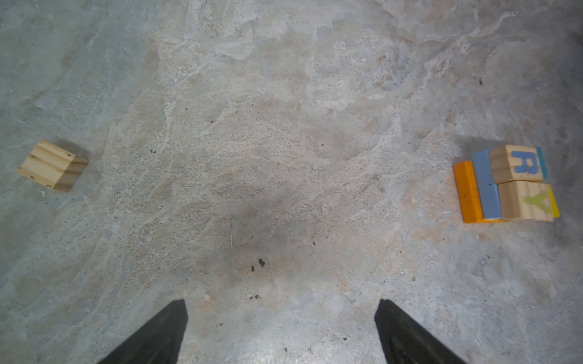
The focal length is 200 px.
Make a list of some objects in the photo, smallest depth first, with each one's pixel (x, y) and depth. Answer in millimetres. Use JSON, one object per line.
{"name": "wooden letter block", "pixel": [49, 165], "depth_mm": 162}
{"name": "wooden letter block", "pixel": [509, 163], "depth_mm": 174}
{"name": "blue block", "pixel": [488, 190], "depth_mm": 190}
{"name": "orange block", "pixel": [471, 204], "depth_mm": 200}

